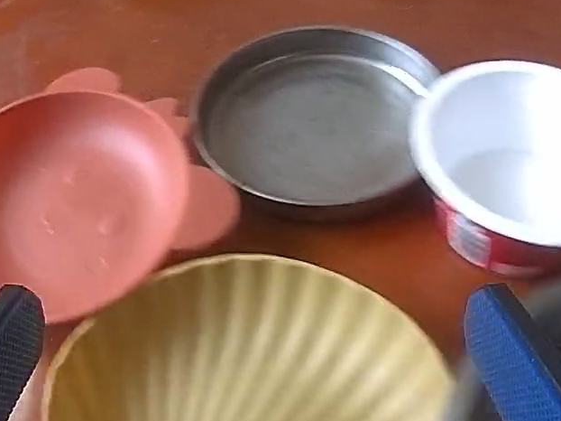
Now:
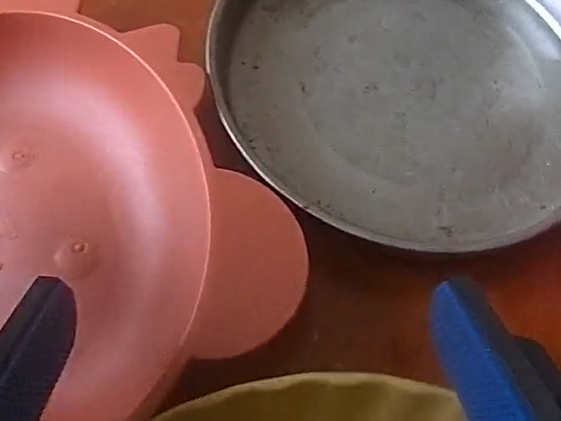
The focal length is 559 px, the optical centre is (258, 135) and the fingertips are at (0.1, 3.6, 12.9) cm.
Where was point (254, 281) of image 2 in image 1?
[207, 217]
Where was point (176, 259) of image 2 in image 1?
[168, 213]
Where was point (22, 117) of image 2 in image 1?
[82, 150]
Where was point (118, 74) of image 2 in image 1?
[141, 123]
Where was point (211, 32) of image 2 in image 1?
[195, 101]
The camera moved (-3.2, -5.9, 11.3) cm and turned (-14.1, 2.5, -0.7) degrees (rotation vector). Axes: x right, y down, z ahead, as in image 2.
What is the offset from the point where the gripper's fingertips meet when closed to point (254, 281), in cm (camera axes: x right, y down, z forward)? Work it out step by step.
Match in image 1: (207, 217)
Lens distortion: small
Without the rotation = (207, 217) rotated by (14.1, -2.5, 0.7) degrees = (182, 78)
Disparity in y = 78 - 281 = -203 px
Pixels from centre = 78 - 135 = -57 px
Depth = (focal length * move down - pixels from centre * move ahead) / disparity = (559 * (-5.9) - (-57) * 11.3) / (-203) = (-3298.1 - (-644.1)) / (-203) = -2654 / (-203) = 13.1 cm
Right of the camera = (x - centre x) * depth / focal length = (254 - 258) * 13.1 / 559 = -0.1 cm
Down from the camera = (y - centre y) * depth / focal length = (281 - 135) * 13.1 / 559 = 3.4 cm
From the fingertips = (right, down, depth) - fingertips = (-0.1, 3.4, 13.1) - (0.1, 3.6, 12.9) = (-0.2, -0.2, 0.2) cm
Would the fingertips close on that exact spot? yes
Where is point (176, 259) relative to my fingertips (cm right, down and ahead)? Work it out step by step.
Match in image 1: (168, 213)
Lens distortion: small
Without the rotation = (168, 213) rotated by (14.1, -2.5, 0.7) degrees = (143, 73)
Disparity in y = 73 - 259 = -186 px
Pixels from centre = 73 - 135 = -62 px
Depth = (focal length * move down - pixels from centre * move ahead) / disparity = (559 * (-5.9) - (-62) * 11.3) / (-186) = (-3298.1 - (-700.6)) / (-186) = -2597.5 / (-186) = 14.0 cm
Right of the camera = (x - centre x) * depth / focal length = (176 - 258) * 14.0 / 559 = -2.1 cm
Down from the camera = (y - centre y) * depth / focal length = (259 - 135) * 14.0 / 559 = 3.1 cm
From the fingertips = (right, down, depth) - fingertips = (-2.1, 3.1, 14.0) - (0.1, 3.6, 12.9) = (-2.2, -0.5, 1.1) cm
Would the fingertips close on that exact spot? maybe
